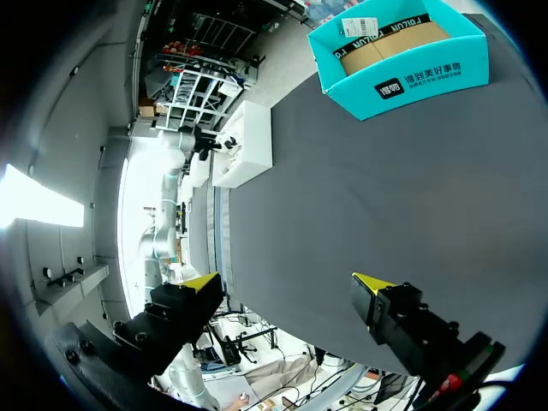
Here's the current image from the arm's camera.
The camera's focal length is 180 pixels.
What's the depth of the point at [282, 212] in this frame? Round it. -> 65 centimeters
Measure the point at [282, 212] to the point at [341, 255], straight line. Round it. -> 28 centimeters
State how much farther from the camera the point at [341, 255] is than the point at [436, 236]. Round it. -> 19 centimeters
